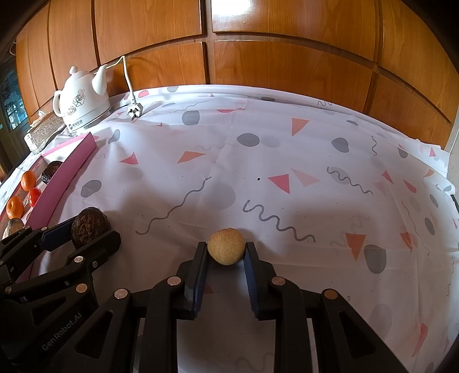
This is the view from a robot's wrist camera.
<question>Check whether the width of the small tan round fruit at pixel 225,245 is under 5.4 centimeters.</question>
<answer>Yep</answer>
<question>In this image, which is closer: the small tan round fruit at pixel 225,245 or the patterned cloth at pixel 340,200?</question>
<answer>small tan round fruit</answer>
